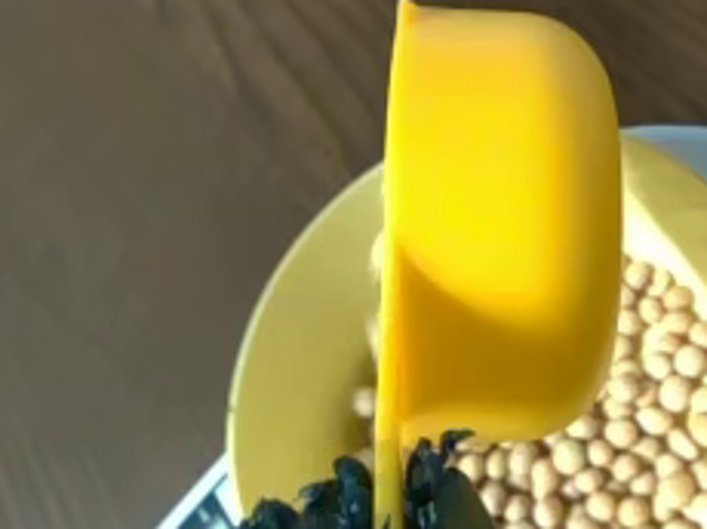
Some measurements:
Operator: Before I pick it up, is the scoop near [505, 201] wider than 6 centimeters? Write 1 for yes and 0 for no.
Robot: 0
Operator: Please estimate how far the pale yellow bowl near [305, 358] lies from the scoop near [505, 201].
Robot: Around 4.7 inches.
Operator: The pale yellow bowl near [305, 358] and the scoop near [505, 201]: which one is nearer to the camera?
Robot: The scoop.
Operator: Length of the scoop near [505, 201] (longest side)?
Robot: Around 2.4 inches.
